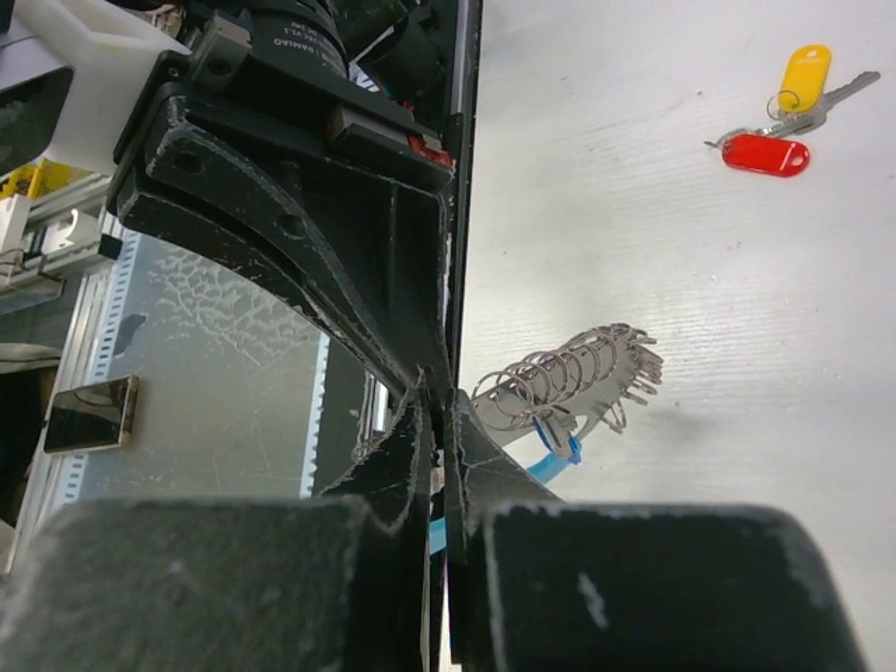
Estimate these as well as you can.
If one arm comes in from the left edge of the photo and another from the right, which arm is nearer to the small key located at column 819, row 112, right or left?
Answer:
right
Were the red-tagged key located at column 763, row 154 exchanged with an item placed at the very middle of the picture, in which direction, left or right, would the red-tagged key located at column 763, row 154 be carried?
Answer:
left
